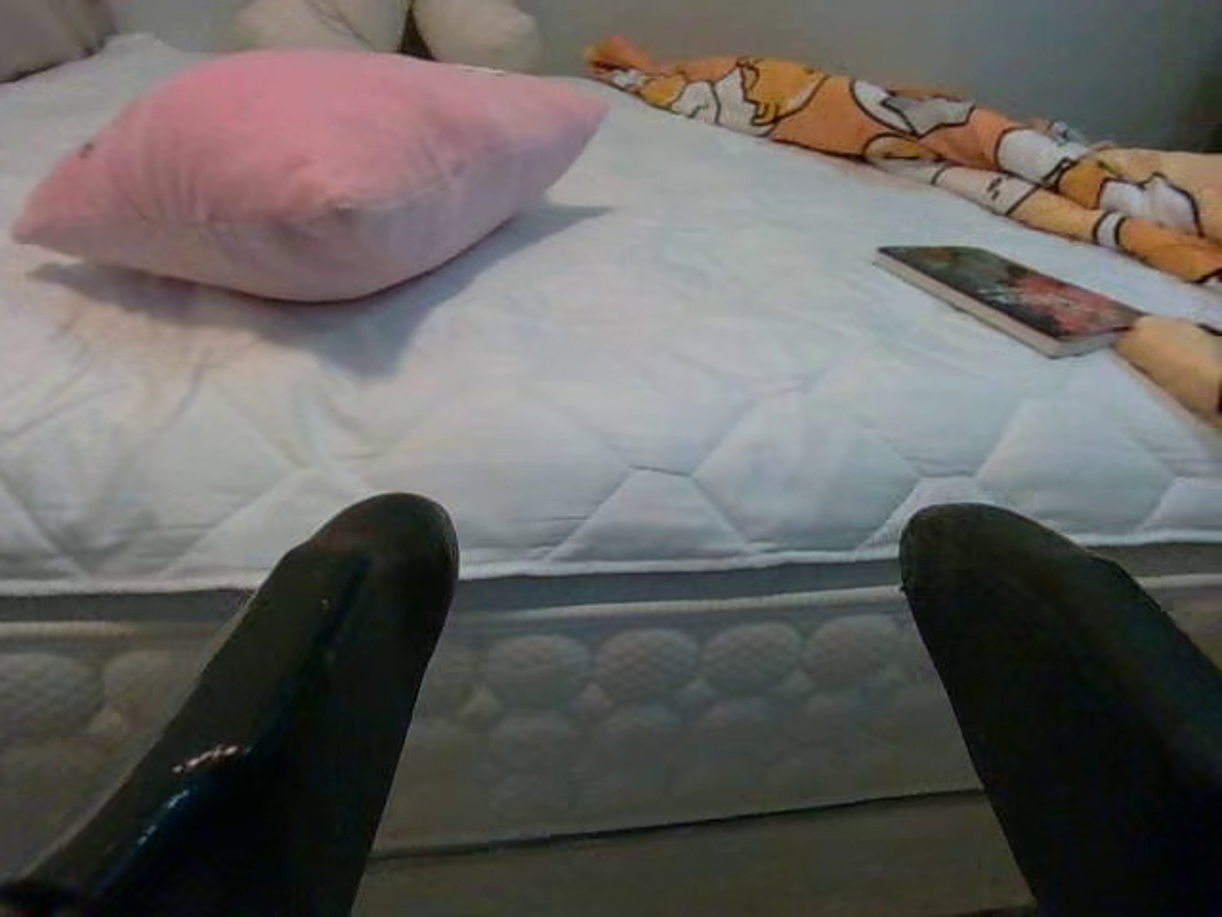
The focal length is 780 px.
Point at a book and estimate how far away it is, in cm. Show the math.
Pixel: (1062, 319)
Edges: (878, 250), (1114, 340)
Size in pixels = sqrt((1114 - 878)**2 + (340 - 250)**2) = 253 px
True size ~ 21.7 cm
Depth = focal length * true size / size in pixels = 780 * 21.7 / 253 = 66.9 cm
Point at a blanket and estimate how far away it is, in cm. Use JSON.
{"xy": [1148, 205], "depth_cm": 81.6}
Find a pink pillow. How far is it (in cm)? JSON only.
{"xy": [308, 176], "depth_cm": 42.4}
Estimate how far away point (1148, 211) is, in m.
0.814
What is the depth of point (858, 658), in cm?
51.8
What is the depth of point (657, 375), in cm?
52.8
